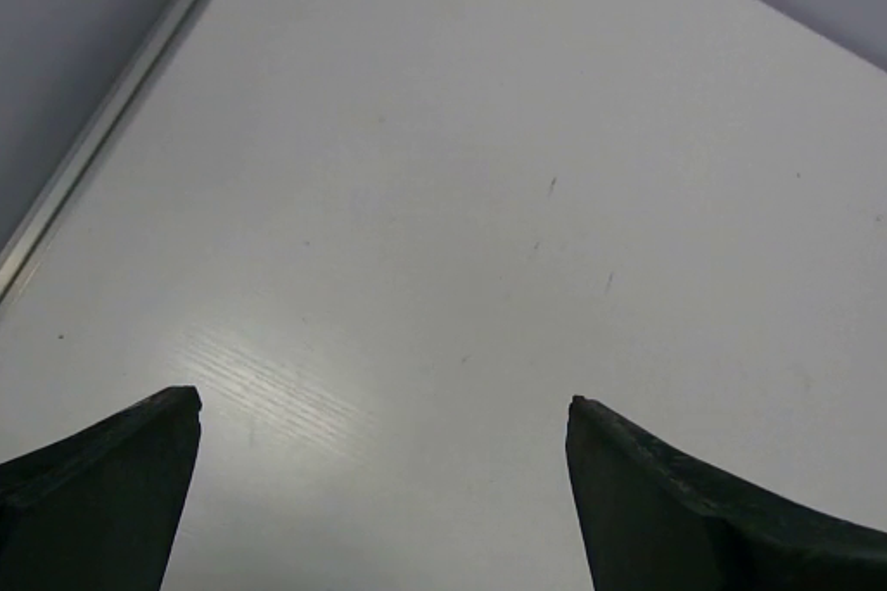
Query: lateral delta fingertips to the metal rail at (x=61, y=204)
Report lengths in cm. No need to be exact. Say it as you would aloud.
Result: left by twenty-four centimetres
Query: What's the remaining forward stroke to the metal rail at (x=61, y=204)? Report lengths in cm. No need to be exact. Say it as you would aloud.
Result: twenty-nine centimetres
